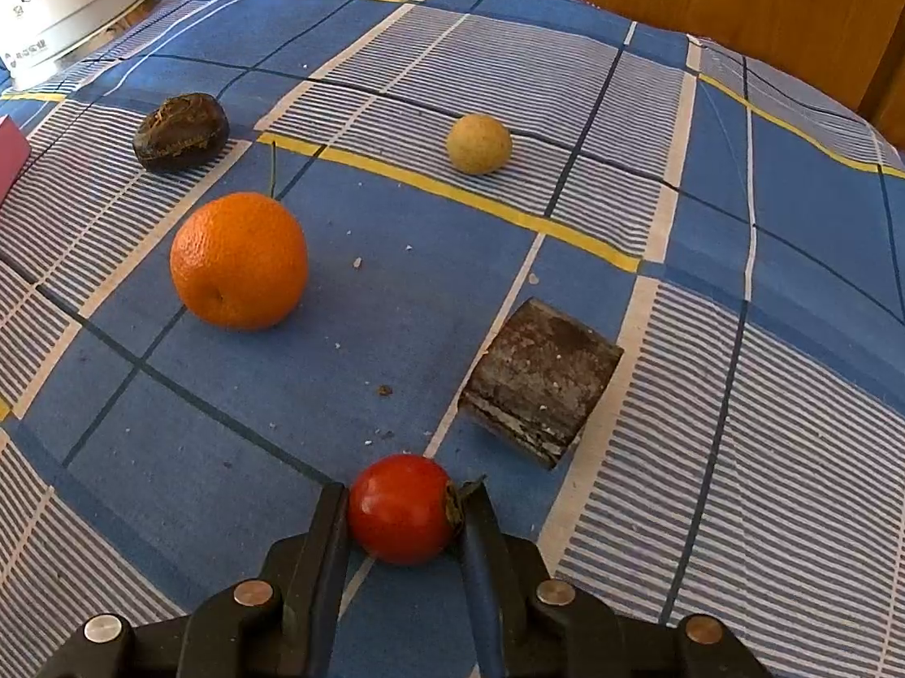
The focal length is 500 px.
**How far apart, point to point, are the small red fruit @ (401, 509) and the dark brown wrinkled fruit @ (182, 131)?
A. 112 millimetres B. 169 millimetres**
B.

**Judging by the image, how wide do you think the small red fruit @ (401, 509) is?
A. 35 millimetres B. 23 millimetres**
B.

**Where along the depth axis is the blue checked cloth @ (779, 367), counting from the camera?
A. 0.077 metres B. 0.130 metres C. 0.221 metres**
B.

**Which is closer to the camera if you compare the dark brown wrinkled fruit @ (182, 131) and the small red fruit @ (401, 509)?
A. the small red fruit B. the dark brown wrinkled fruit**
A.

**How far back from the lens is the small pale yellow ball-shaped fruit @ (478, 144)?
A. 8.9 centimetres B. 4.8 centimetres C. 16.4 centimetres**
C.

